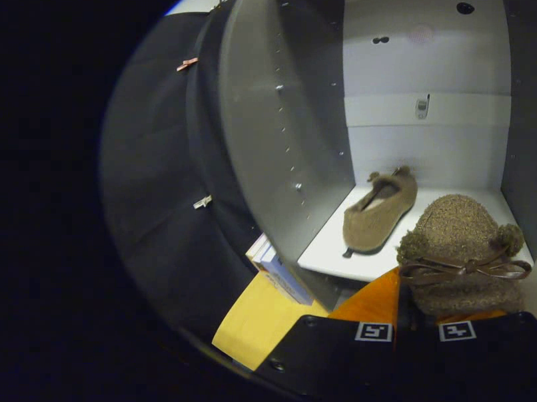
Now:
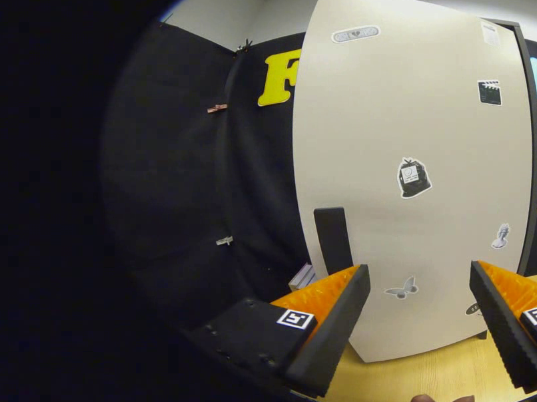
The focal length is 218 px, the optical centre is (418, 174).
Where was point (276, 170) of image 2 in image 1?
hidden
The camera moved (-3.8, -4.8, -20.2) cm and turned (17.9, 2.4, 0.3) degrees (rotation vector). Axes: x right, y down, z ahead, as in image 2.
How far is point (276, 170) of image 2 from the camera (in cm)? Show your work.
In image 1: hidden, so can't triangulate
Depth by eye ≈ 76.0 cm
